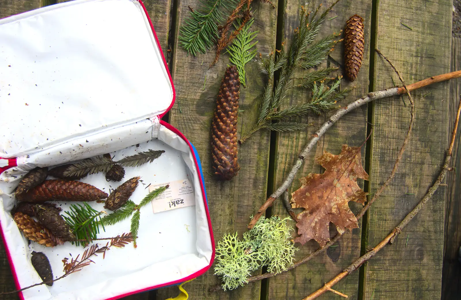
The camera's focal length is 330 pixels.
[INFO] depth reading for the flat cedar frond at pixel <288, 79>: 40.7 cm.
[INFO] depth reading for point <266, 27>: 42.5 cm.
[INFO] depth reading for the conifer sprig at pixel <108, 163>: 37.8 cm.
[INFO] depth reading for the long thin branch at pixel <364, 208>: 43.1 cm.
[INFO] depth reading for the dried brown oak leaf at pixel <330, 196>: 42.3 cm.
[INFO] depth reading for the pine cone at pixel <226, 127>: 38.6 cm.
[INFO] point <246, 38> z distance from camera: 40.9 cm.
[INFO] greater camera distance (point <130, 67>, point <445, 45>): Point <445, 45>.
